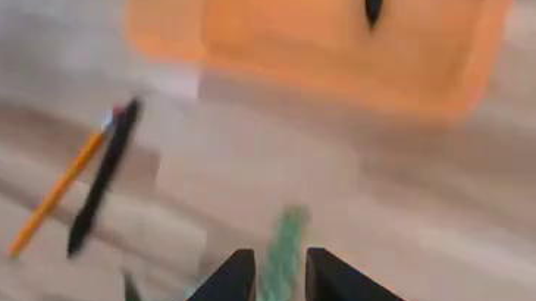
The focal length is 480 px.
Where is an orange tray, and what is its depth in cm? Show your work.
Pixel: (245, 8)
Edge pixels: (128, 21), (502, 21)
Apparent span = 502 − 128 = 374 px
Actual span ≈ 23.3 cm
Depth = focal length × actual span / apparent span = 480 × 23.3 / 374 = 29.9 cm
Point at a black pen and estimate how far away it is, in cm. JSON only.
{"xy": [81, 225], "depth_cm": 38.4}
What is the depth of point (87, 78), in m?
0.362
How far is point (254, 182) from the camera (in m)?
0.316
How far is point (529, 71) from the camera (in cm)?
24.9
